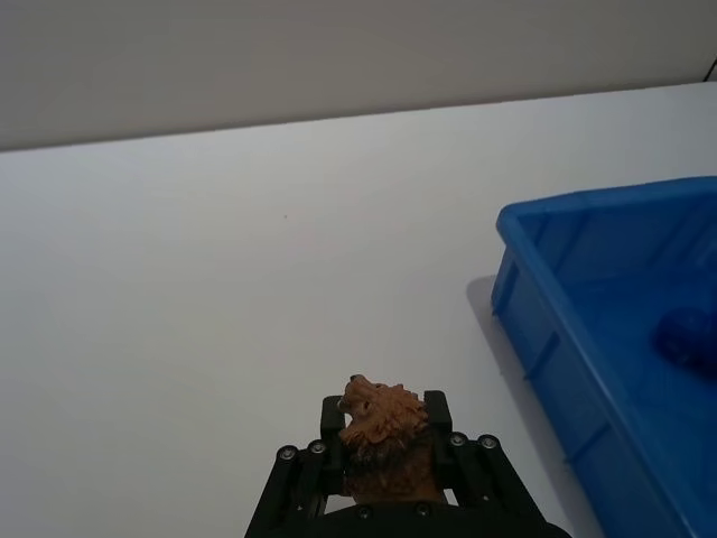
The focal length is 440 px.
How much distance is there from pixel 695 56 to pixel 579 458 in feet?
1.68

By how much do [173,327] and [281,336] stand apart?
0.06 m

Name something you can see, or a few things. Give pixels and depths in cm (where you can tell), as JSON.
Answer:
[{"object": "doll", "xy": [381, 432]}, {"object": "box", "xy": [584, 209], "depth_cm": 23.2}]

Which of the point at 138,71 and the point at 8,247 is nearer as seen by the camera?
the point at 8,247

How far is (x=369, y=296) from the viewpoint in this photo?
0.920ft

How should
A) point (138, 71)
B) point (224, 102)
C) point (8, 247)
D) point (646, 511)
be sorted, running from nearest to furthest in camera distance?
1. point (646, 511)
2. point (8, 247)
3. point (138, 71)
4. point (224, 102)

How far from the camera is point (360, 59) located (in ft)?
1.34

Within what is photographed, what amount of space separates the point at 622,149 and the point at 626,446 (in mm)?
340

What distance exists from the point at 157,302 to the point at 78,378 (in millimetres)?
58

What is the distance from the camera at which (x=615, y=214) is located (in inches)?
9.45

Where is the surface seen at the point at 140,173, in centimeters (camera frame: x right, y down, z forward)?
(-17.8, -7.2, 35.6)

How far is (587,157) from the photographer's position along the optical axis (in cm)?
39.6

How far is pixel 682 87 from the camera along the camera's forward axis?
1.613 feet

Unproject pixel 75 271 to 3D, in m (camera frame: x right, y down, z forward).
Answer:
(-0.184, 0.006, 0.283)

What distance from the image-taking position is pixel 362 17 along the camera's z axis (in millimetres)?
383

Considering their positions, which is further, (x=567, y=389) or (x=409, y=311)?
(x=409, y=311)

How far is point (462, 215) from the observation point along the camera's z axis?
0.34 m

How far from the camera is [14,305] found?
0.26 meters
